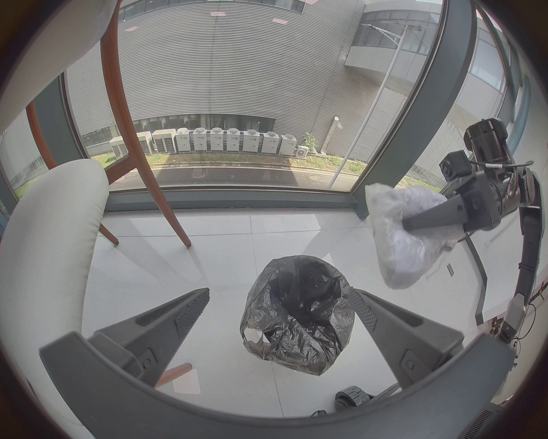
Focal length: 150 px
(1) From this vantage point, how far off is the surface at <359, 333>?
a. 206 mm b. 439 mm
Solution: b
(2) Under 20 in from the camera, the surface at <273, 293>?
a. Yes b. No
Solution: a
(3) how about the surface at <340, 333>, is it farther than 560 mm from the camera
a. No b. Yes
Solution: a
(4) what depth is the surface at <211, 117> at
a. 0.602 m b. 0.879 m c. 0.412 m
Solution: c
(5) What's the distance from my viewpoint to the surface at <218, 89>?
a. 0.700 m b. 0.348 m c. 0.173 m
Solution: b
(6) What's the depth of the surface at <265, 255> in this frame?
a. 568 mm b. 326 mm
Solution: a
